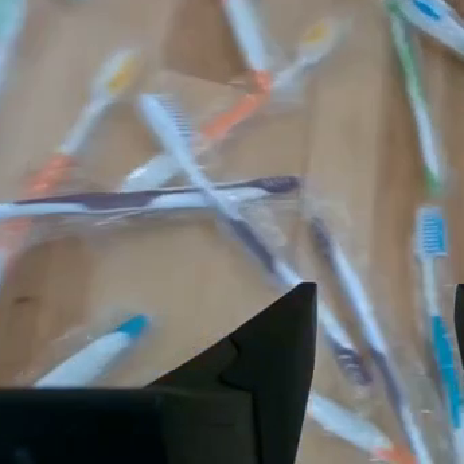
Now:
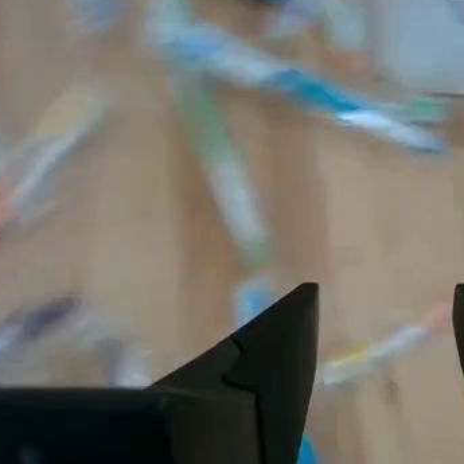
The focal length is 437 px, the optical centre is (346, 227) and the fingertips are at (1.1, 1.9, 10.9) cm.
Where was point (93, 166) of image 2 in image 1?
[328, 79]
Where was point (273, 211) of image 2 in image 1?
[450, 157]
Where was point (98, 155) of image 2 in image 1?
[333, 72]
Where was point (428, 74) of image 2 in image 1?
out of view
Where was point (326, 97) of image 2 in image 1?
out of view
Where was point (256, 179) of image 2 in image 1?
[441, 127]
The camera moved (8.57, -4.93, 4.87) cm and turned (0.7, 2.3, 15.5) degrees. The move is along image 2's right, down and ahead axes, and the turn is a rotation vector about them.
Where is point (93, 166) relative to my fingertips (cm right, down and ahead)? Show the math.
In image 1: (328, 79)
Lens distortion: small
Corrected for the turn = (328, 79) rotated by (-0.7, -2.3, -15.5) degrees = (272, 97)
Disparity in x = 272 − 93 = 179 px
Pixels from centre = 272 − 346 = -74 px
Depth = (focal length × move right − pixels from centre × move ahead) / disparity = (437 × 8.57 − (-74) × 4.87) / 179 = (3745.09 − (-360.38)) / 179 = 4105.47 / 179 = 22.9 cm
Right of the camera = (x − centre x) × depth / focal length = (93 − 346) × 22.9 / 437 = -13.3 cm
Down from the camera = (y − centre y) × depth / focal length = (166 − 227) × 22.9 / 437 = -3.2 cm
From the fingertips = (right, down, depth) − fingertips = (-13.3, -3.2, 22.9) − (1.1, 1.9, 10.9) = (-14.4, -5.1, 12.0) cm
Between the fingers? no
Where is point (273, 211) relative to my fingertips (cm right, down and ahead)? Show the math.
In image 1: (450, 157)
Lens distortion: small
Corrected for the turn = (450, 157) rotated by (-0.7, -2.3, -15.5) degrees = (410, 140)
Disparity in x = 410 − 273 = 137 px
Pixels from centre = 410 − 346 = 64 px
Depth = (focal length × move right − pixels from centre × move ahead) / disparity = (437 × 8.57 − 64 × 4.87) / 137 = (3745.09 − 311.68) / 137 = 3433.41 / 137 = 25.1 cm
Right of the camera = (x − centre x) × depth / focal length = (273 − 346) × 25.1 / 437 = -4.2 cm
Down from the camera = (y − centre y) × depth / focal length = (211 − 227) × 25.1 / 437 = -0.9 cm
From the fingertips = (right, down, depth) − fingertips = (-4.2, -0.9, 25.1) − (1.1, 1.9, 10.9) = (-5.3, -2.8, 14.2) cm
Between the fingers? no
